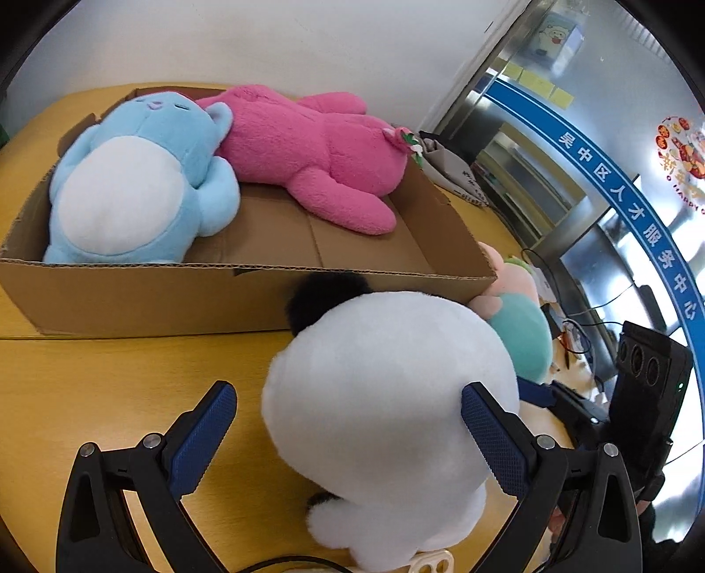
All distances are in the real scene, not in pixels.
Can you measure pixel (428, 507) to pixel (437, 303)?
10.8 centimetres

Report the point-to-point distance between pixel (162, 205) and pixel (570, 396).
34.3 centimetres

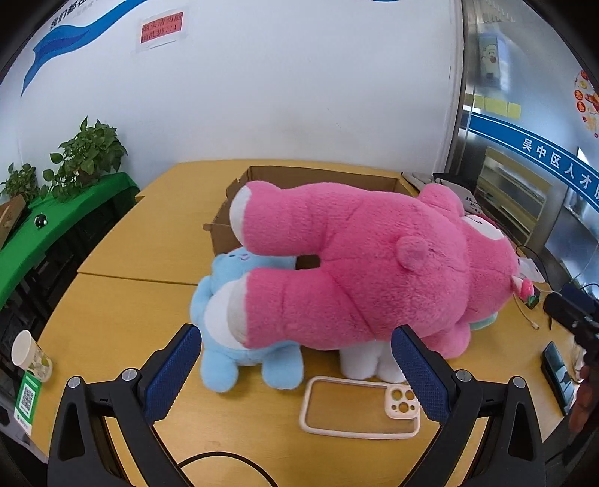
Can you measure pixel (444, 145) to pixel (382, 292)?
118.0 centimetres

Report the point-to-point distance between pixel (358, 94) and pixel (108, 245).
105.3 centimetres

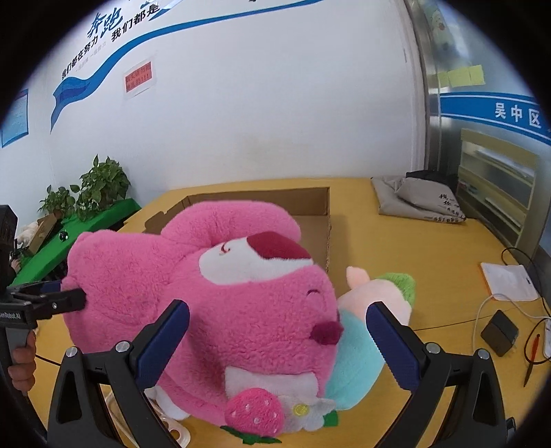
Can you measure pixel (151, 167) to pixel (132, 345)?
127.9 centimetres

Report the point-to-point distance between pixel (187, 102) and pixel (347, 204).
88.3 centimetres

